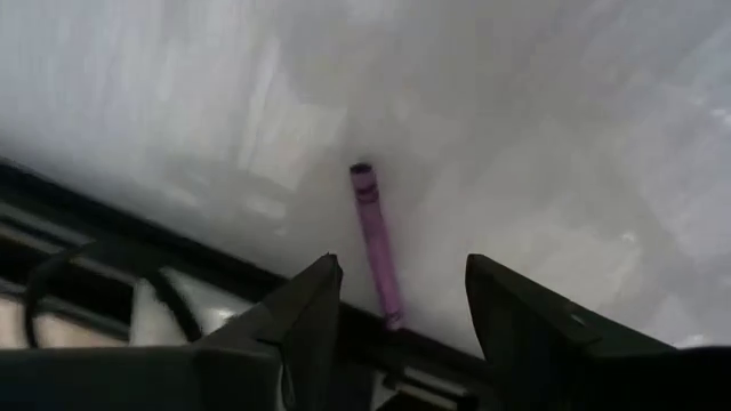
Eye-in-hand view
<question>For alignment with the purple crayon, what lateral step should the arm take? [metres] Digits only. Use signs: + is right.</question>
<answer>-0.008</answer>
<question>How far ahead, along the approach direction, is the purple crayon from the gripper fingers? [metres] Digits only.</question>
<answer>0.023</answer>
